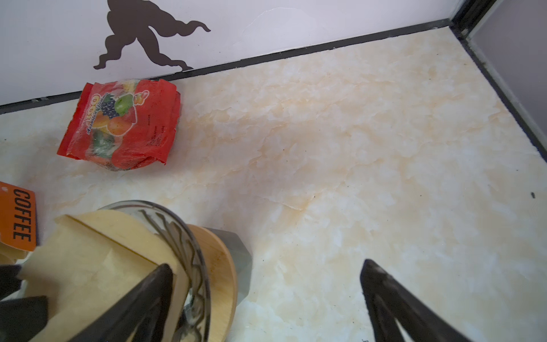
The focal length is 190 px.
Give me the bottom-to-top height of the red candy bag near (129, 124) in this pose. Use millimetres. Around 51mm
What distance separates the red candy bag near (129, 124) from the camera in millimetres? Around 303mm
